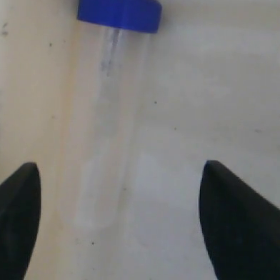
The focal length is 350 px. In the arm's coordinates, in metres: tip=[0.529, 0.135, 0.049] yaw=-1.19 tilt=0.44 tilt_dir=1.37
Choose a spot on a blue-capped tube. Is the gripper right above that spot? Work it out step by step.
Blue-capped tube: pixel (112, 101)
Where the gripper would land: (155, 151)
Error right in the image ≈ -0.022 m
Error up in the image ≈ 0.022 m
Image right, in the arm's axes = (cos(yaw), sin(yaw)) = (cos(-1.19), sin(-1.19)) = (0.372, -0.928)
Image up, in the arm's axes = (-sin(yaw), cos(yaw)) = (0.928, 0.372)
Move = error right × image right + error up × image up = -0.022 × (0.372, -0.928) + 0.022 × (0.928, 0.372) = (0.012, 0.029) m
Target = tip + move = (0.529, 0.135) + (0.012, 0.029) = (0.541, 0.164) m
Distance to move = √(0.012² + 0.029²) = 0.031 m
Lined up (within 0.02 m)? 0.031 ≥ 0.02, so no
